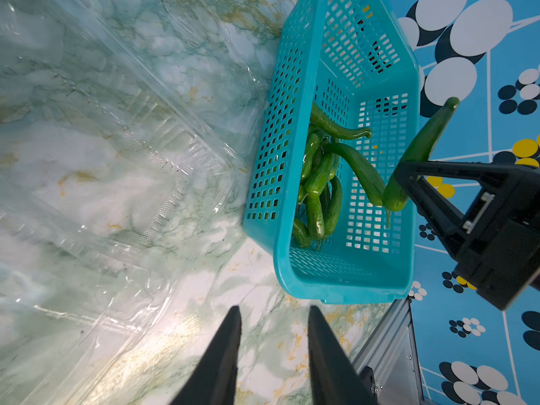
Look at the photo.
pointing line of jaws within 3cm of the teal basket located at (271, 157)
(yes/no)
yes

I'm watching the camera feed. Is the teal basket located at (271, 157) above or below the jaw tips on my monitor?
The teal basket located at (271, 157) appears above the jaw tips in the photo.

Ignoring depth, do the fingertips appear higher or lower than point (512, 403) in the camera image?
The fingertips are higher in the camera image.

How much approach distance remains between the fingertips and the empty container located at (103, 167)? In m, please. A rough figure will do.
About 0.10m.

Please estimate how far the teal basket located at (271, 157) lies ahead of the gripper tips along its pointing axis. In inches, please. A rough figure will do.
6in ahead.

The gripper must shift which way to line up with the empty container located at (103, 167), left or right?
Pretty sure it's left.

